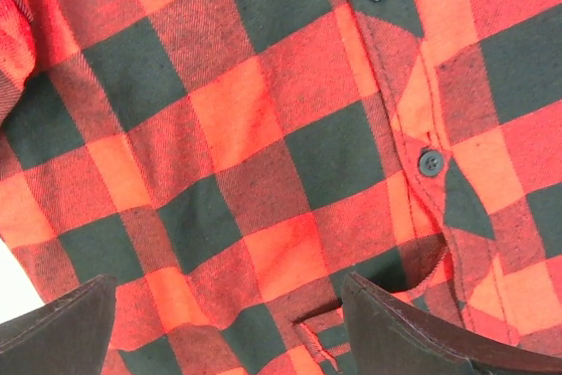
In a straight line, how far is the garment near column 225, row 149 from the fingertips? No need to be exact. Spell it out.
Seven centimetres.
